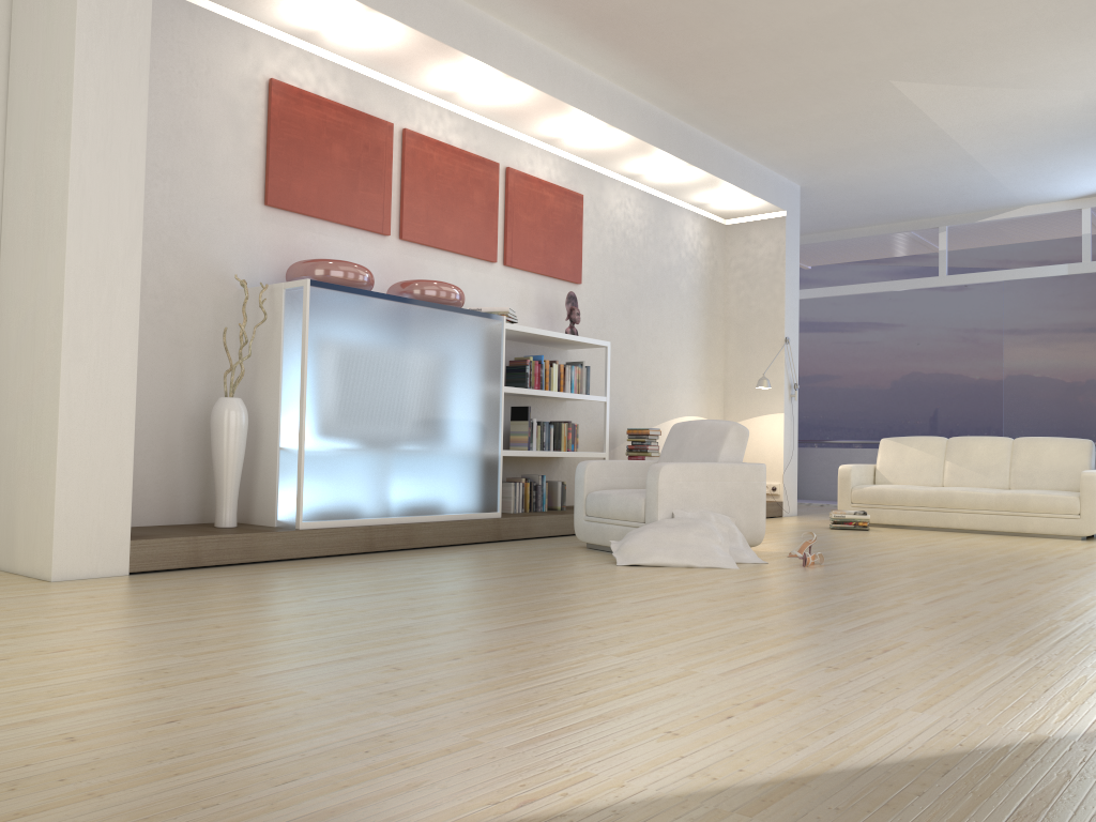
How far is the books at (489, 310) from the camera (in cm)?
715.7
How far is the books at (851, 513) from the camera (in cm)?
841.7
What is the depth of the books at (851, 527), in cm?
841.0
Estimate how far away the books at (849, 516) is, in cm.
841.5
